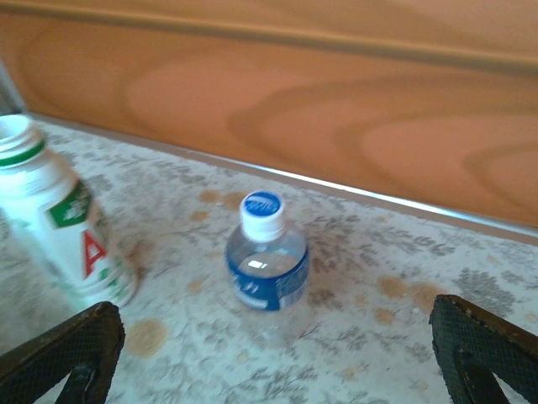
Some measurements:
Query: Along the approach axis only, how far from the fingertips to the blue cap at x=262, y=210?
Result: Approx. 4.6 in
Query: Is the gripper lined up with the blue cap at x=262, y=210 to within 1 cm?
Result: No
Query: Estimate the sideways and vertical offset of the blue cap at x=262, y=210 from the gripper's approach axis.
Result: 0.3 in to the left, 1.1 in down
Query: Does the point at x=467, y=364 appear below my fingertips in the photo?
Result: Yes
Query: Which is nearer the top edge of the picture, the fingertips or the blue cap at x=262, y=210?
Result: The blue cap at x=262, y=210
